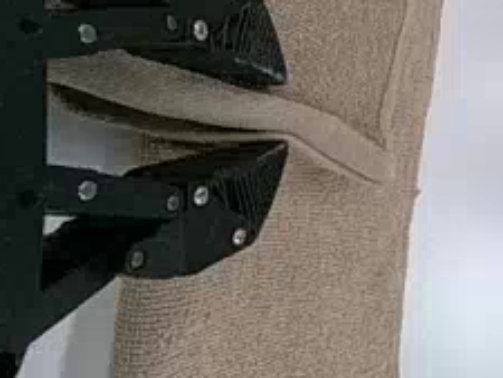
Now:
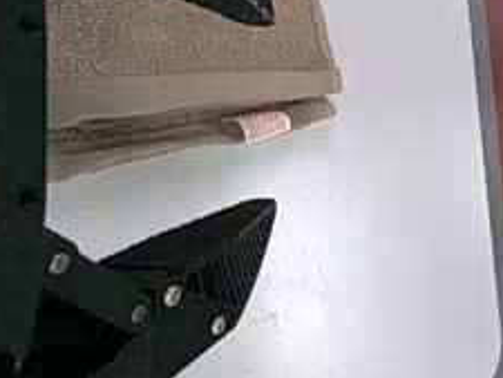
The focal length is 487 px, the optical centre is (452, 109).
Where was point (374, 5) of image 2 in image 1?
[452, 316]
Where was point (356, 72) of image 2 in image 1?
out of view
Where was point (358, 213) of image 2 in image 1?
out of view
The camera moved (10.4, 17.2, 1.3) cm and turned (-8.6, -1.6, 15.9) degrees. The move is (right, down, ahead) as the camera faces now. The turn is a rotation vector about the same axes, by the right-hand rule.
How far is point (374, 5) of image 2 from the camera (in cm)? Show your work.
Match in image 1: (452, 316)
Lens distortion: small
Without the rotation = (452, 316) rotated by (8.6, 1.6, -15.9) degrees = (509, 226)
Disparity in y = 226 - 5 = 221 px
Pixels from centre = 226 - 109 = 117 px
Depth = (focal length * move down - pixels from centre * move ahead) / disparity = (487 * 17.2 - 117 * 1.3) / 221 = (8376.4 - 152.1) / 221 = 8224.3 / 221 = 37.2 cm
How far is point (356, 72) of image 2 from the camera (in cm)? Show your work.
Match in image 1: out of view, so can't triangulate
Depth by eye ~ 35.0 cm
